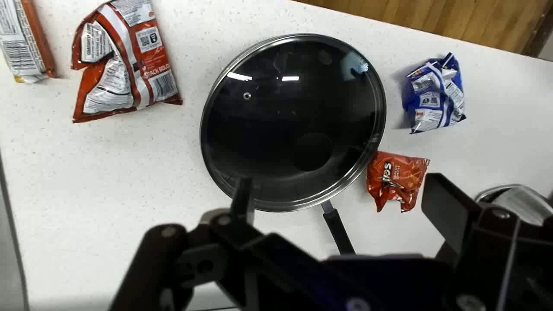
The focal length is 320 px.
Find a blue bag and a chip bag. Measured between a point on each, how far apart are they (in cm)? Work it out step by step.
Blue bag: pixel (434, 100), depth ≈ 52.9 cm
Chip bag: pixel (127, 82), depth ≈ 35.4 cm
Gap in the image plane ≈ 43.1 cm
Depth gap = 52.9 - 35.4 = 17.5 cm
Distance = √(gap in the image plane² + depth gap²) = √(43.1² + 17.5²) = 46.5 cm
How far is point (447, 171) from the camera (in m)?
0.68
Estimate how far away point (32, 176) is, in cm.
44.4
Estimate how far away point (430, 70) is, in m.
0.49
